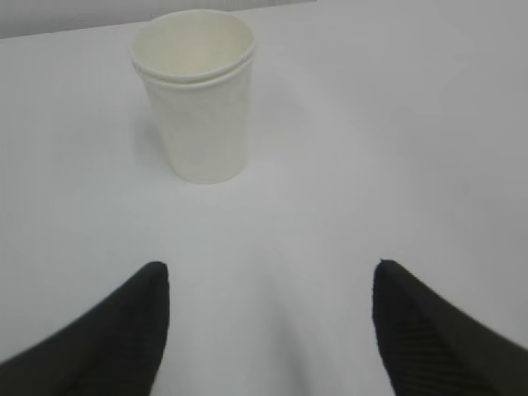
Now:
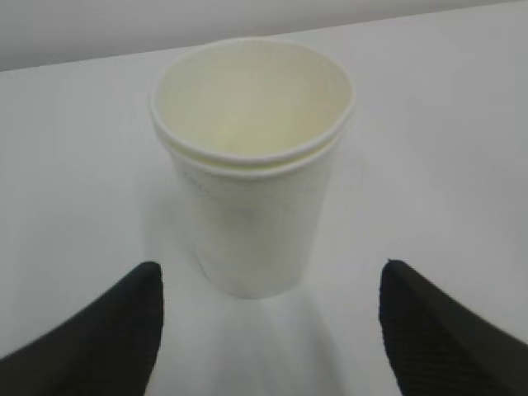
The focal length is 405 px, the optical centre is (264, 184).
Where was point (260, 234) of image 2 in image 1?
[202, 132]
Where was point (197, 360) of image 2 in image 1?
[170, 215]
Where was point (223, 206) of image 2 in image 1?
[177, 112]
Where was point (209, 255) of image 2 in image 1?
[178, 152]
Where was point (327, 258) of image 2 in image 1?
[262, 163]
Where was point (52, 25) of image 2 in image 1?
out of view
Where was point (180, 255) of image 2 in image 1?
[164, 160]
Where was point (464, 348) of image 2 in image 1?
on the gripper
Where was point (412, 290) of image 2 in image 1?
on the gripper
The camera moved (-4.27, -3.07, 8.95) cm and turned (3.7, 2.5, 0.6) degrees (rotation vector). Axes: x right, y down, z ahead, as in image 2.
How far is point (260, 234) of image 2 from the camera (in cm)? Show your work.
Match in image 1: (202, 132)
Lens distortion: small
Corrected for the turn = (202, 132) rotated by (-3.7, -2.5, -0.6) degrees = (184, 159)
Shift in x = 184 - 260 = -76 px
Pixels from centre = 184 - 264 = -80 px
Depth = (focal length * move right - pixels from centre * move ahead) / shift = (405 * (-4.27) - (-80) * 8.95) / (-76) = (-1729.35 - (-716)) / (-76) = -1013.35 / (-76) = 13.3 cm
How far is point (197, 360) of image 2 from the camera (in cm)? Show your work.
Match in image 1: (170, 215)
Lens distortion: small
Corrected for the turn = (170, 215) rotated by (-3.7, -2.5, -0.6) degrees = (151, 243)
Shift in y = 243 - 360 = -117 px
Pixels from centre = 243 - 184 = 59 px
Depth = (focal length * move down - pixels from centre * move ahead) / shift = (405 * (-3.07) - 59 * 8.95) / (-117) = (-1243.35 - 528.05) / (-117) = -1771.4 / (-117) = 15.1 cm
